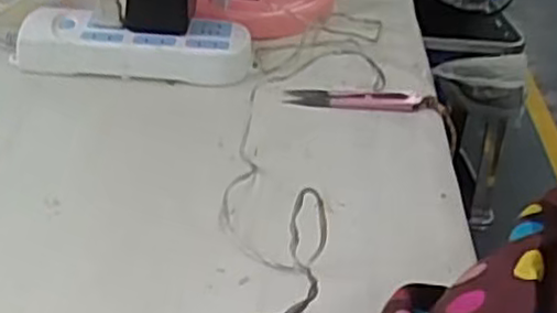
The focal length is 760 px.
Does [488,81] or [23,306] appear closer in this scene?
[23,306]

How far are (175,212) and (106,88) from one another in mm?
166

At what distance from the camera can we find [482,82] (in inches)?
58.98

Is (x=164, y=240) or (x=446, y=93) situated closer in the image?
(x=164, y=240)

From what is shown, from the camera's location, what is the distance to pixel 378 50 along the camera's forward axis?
662 millimetres

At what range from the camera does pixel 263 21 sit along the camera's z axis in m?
0.671

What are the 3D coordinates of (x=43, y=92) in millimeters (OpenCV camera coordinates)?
(-180, -49, 568)

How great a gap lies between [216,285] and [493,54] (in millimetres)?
1195

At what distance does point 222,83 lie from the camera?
1.964ft

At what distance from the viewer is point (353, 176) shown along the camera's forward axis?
1.650ft

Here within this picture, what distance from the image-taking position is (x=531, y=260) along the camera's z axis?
308mm

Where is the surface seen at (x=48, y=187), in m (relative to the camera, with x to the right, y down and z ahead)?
(-0.142, 0.019, 0.456)

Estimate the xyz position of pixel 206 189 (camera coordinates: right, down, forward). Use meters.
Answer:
(-0.046, 0.021, 0.483)

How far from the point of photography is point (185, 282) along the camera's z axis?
40.2cm

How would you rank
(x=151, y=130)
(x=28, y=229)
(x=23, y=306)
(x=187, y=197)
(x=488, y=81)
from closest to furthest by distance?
(x=23, y=306)
(x=28, y=229)
(x=187, y=197)
(x=151, y=130)
(x=488, y=81)

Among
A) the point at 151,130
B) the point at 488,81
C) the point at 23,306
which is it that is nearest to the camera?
the point at 23,306

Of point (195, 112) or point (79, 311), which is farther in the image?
point (195, 112)

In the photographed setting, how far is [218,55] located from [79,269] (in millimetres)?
242

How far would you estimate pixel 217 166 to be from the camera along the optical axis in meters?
0.505

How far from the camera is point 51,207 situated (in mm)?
447

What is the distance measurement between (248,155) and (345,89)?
125mm

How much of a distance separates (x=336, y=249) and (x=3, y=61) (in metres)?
0.328
